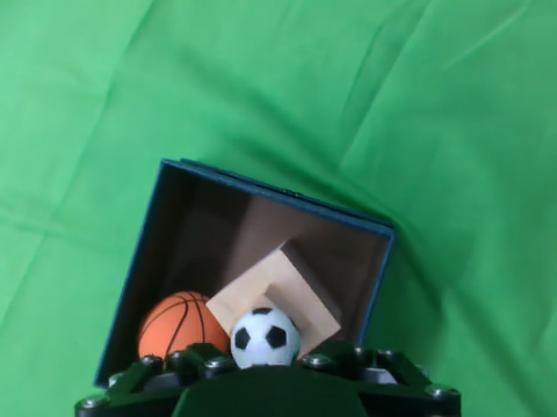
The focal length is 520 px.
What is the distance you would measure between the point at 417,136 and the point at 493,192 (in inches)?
2.58

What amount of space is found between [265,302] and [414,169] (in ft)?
0.486

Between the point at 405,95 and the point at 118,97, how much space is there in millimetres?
210

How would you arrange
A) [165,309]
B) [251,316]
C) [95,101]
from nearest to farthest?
[251,316]
[165,309]
[95,101]

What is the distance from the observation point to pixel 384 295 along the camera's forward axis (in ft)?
1.226

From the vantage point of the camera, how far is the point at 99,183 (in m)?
0.395

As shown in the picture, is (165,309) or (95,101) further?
(95,101)

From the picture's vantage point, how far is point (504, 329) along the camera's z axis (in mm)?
365

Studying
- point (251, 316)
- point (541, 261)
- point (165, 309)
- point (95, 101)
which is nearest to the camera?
point (251, 316)

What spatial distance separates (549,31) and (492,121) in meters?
0.071

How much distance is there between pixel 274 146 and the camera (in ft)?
1.245

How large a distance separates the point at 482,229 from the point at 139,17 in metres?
0.291

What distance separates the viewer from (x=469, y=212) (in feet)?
1.205

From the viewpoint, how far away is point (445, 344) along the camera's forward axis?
0.369 meters

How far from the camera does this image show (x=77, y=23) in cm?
39.3

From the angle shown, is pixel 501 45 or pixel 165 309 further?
pixel 501 45

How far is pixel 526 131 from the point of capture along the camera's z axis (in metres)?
0.363

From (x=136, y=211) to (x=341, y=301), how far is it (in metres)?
0.166

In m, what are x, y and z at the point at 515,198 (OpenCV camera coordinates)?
(0.164, -0.007, 0.364)

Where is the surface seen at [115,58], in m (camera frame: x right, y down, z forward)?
(-0.122, -0.112, 0.391)

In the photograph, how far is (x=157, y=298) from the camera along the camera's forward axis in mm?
385

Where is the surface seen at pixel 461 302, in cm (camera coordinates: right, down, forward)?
(12.8, 6.6, 36.8)

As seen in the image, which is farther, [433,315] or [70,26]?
[70,26]
